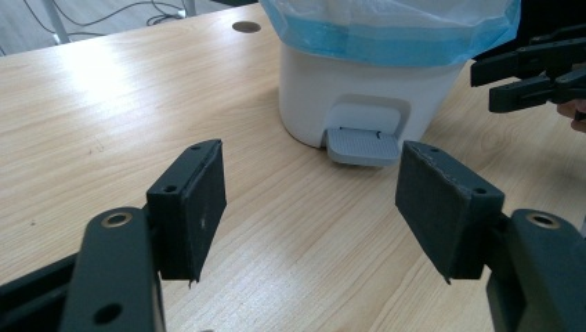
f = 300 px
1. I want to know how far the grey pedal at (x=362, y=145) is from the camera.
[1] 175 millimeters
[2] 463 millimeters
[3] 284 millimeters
[3]
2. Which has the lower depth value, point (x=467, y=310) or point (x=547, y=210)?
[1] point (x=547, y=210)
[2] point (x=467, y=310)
[2]
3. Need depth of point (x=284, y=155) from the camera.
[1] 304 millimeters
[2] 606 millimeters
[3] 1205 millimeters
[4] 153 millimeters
[1]
